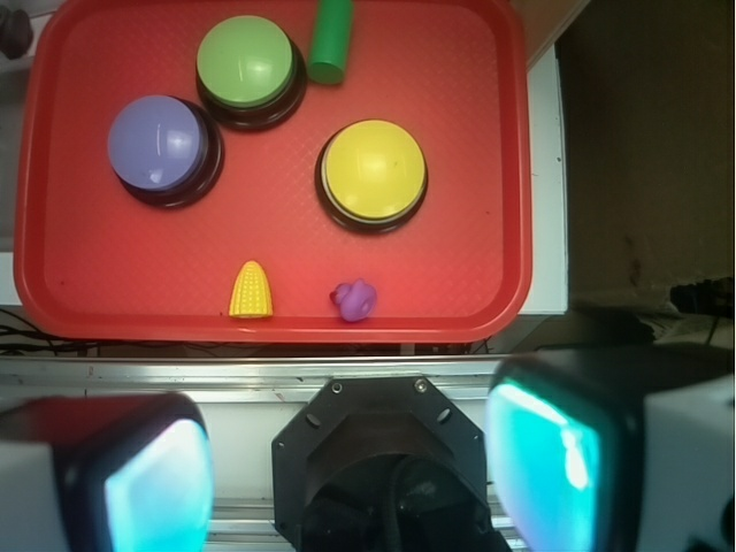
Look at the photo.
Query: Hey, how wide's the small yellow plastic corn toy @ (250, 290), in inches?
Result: Probably around 1.1 in.
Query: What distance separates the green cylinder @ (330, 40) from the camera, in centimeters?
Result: That's 28.0 cm.
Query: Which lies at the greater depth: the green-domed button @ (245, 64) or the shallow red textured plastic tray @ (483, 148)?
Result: I think the shallow red textured plastic tray.
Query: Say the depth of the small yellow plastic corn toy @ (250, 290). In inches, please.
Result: The small yellow plastic corn toy @ (250, 290) sits about 10.8 in away.
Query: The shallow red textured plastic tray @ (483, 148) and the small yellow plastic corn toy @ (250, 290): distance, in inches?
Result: My estimate is 8.6 in.
